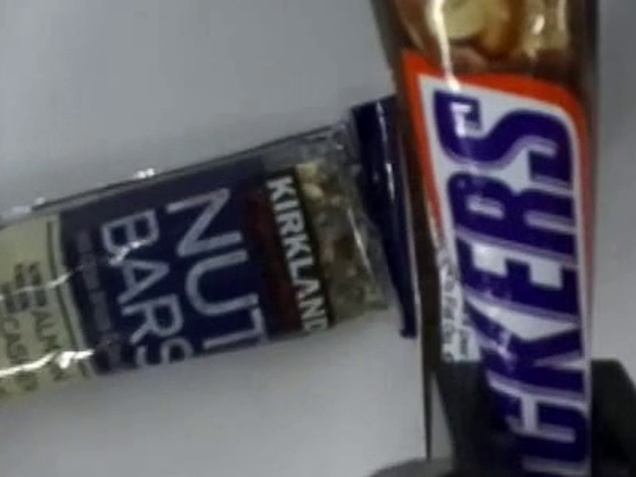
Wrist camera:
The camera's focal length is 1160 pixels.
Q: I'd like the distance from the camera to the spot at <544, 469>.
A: Around 14.7 cm.
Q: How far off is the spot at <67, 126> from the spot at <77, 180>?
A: Around 1.1 cm.
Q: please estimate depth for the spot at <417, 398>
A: Around 23.6 cm.
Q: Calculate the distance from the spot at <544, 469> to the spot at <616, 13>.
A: Around 10.7 cm.
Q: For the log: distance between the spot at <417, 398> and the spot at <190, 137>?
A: Around 7.0 cm.
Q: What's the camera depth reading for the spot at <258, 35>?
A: Around 22.5 cm.
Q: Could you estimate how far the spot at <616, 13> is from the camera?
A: Around 22.2 cm.
